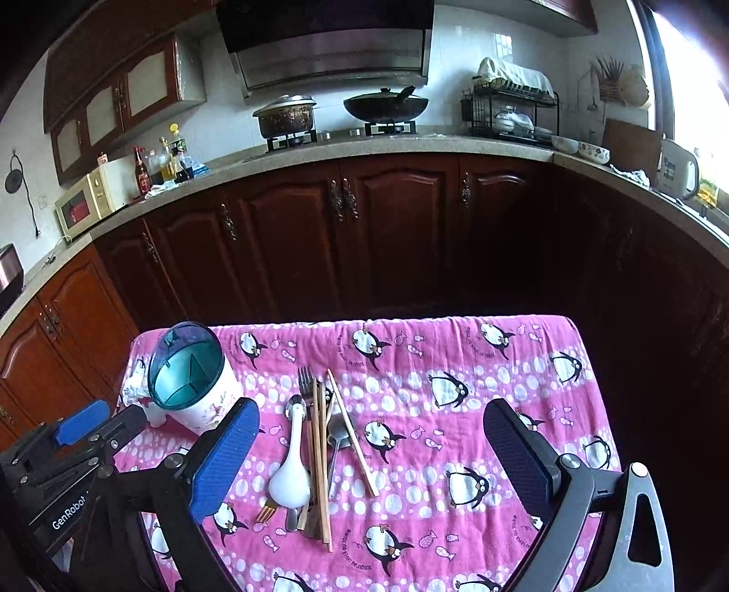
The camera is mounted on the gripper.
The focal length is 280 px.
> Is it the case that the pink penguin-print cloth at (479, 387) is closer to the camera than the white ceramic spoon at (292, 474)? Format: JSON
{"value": false}
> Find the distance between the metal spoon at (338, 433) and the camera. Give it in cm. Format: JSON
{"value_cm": 33.7}
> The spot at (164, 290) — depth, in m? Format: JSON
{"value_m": 1.011}
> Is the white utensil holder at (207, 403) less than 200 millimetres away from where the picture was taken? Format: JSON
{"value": false}
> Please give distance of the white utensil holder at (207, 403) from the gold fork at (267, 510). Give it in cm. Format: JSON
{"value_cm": 14.6}
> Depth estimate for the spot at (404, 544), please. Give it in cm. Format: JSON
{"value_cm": 22.6}
